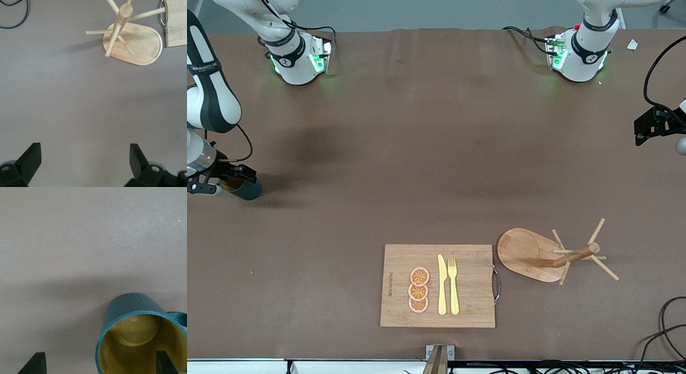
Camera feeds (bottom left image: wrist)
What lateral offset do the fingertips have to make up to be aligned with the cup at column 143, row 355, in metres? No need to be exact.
Probably 0.05 m to the right.

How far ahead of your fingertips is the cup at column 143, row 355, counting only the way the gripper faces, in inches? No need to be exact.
Approximately 2 in.

